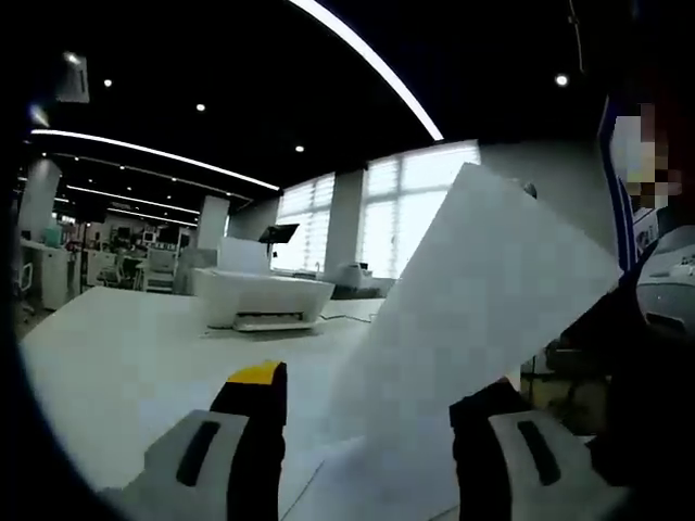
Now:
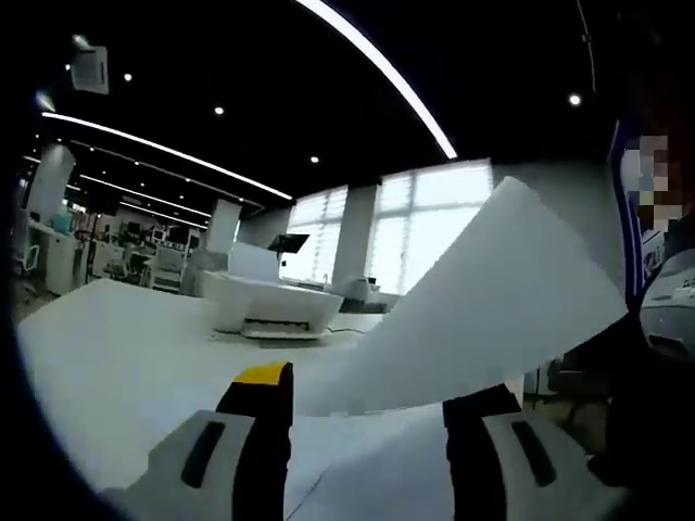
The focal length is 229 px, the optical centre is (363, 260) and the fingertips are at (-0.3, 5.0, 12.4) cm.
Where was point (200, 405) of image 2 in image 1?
[195, 404]
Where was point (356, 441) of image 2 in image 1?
[353, 437]
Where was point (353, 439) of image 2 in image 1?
[349, 435]
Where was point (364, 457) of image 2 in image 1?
[360, 453]
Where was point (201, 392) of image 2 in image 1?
[198, 389]
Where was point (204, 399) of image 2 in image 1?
[200, 398]
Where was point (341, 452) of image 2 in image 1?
[337, 448]
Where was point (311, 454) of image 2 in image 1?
[305, 452]
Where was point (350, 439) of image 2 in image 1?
[346, 435]
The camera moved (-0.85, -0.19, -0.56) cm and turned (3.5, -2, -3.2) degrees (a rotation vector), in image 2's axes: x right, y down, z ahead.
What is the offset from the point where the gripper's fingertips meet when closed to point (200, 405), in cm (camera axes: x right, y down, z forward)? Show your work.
In image 1: (195, 404)
Lens distortion: too large to triangulate
Depth ≈ 18.0 cm
Right of the camera ≈ -19.6 cm
Down from the camera ≈ 17.4 cm
Offset = (right, down, depth) - fingertips = (-19.6, 17.4, 18.0) - (-0.3, 5.0, 12.4) = (-19.3, 12.4, 5.6) cm
Between the fingers? no
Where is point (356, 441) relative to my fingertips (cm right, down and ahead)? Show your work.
In image 1: (353, 437)
Lens distortion: too large to triangulate
Depth ≈ 20.1 cm
Right of the camera ≈ -0.7 cm
Down from the camera ≈ 20.6 cm
Offset = (right, down, depth) - fingertips = (-0.7, 20.6, 20.1) - (-0.3, 5.0, 12.4) = (-0.4, 15.6, 7.7) cm
Between the fingers? no
